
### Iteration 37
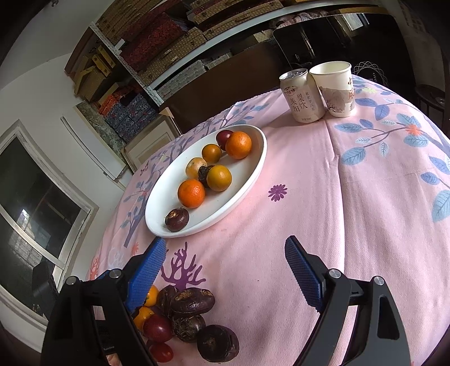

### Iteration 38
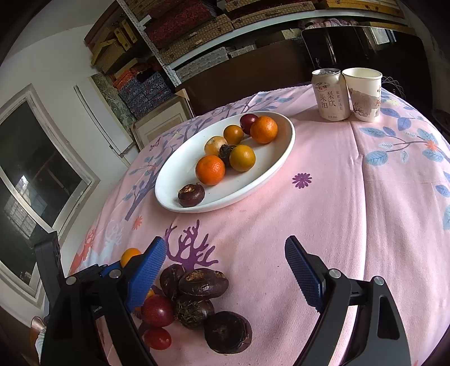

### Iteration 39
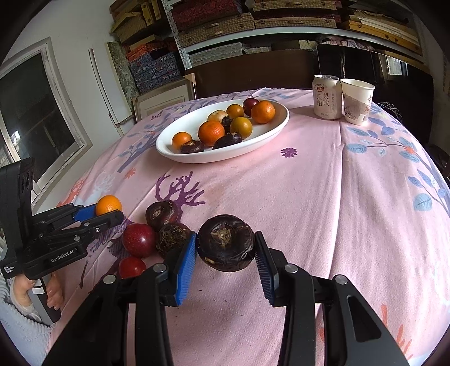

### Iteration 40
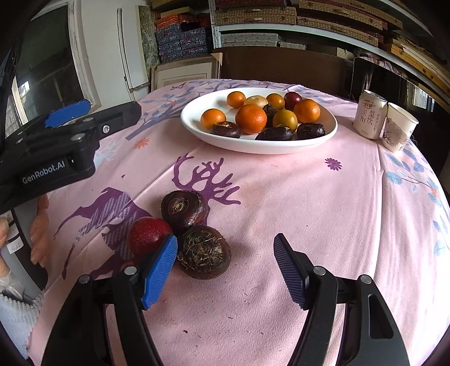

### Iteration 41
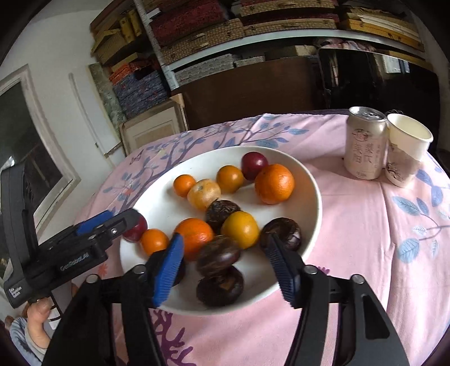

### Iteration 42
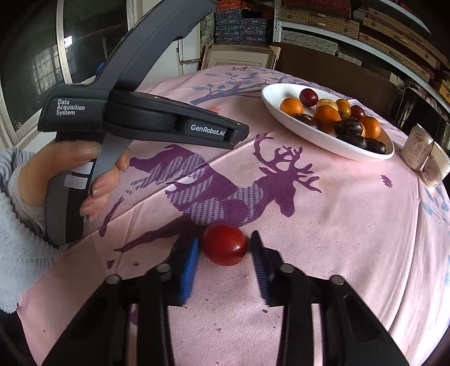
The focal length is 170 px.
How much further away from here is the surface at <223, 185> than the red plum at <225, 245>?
About 5.9 cm
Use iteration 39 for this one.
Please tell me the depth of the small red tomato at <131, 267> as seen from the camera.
About 13.9 cm
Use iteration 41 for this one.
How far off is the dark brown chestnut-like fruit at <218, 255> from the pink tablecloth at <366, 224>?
About 16.5 cm
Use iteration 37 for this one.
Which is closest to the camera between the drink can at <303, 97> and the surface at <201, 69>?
The drink can at <303, 97>
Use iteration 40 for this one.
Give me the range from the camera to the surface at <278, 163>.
About 20.6 cm
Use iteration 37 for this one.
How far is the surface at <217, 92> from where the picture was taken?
About 98.7 cm
